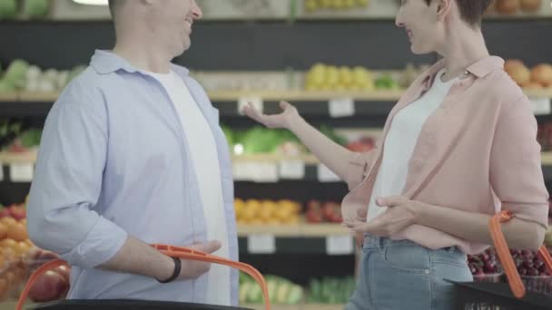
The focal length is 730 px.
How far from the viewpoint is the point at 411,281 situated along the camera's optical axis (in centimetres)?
170

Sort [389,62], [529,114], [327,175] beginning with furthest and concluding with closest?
[389,62], [327,175], [529,114]

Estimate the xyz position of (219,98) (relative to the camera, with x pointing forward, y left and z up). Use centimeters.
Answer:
(452, 35, 35)

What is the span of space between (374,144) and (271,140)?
0.69 meters

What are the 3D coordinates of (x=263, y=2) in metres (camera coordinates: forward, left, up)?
(5.02, 0.08, 1.05)

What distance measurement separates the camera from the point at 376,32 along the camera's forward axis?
509 cm

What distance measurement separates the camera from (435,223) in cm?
165

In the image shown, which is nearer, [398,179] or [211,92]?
[398,179]

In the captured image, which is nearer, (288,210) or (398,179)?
(398,179)

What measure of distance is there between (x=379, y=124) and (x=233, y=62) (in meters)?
1.11

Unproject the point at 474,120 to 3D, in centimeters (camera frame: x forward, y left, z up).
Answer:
(163, -44, 8)

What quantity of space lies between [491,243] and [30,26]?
14.0ft

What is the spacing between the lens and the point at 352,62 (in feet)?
16.9

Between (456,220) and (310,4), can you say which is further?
(310,4)

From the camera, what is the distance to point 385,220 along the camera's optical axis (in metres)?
1.67

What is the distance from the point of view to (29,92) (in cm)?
454

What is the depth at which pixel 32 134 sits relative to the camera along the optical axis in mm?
4918

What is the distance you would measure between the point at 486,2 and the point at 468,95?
26cm

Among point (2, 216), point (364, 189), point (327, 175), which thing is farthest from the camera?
point (327, 175)

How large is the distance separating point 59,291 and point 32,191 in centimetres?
97

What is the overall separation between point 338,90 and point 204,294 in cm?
297

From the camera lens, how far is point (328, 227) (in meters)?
4.39

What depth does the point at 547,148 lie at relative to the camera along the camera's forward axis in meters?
4.56
